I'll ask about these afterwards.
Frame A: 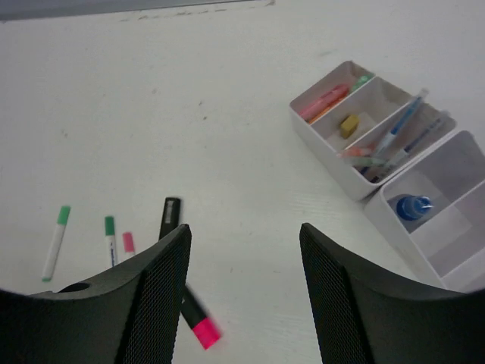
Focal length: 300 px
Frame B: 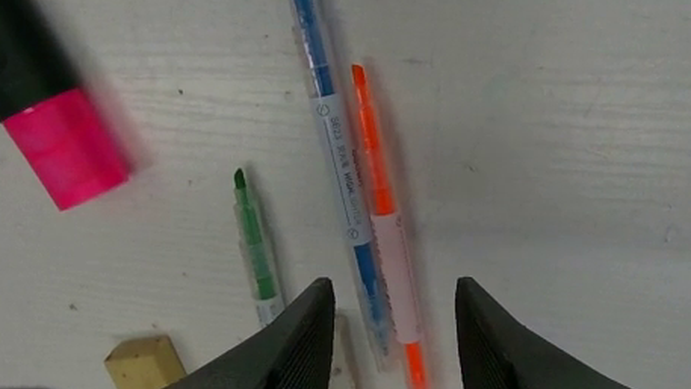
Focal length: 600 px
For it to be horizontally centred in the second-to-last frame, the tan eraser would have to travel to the left.
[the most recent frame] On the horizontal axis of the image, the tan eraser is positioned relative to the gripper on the left.
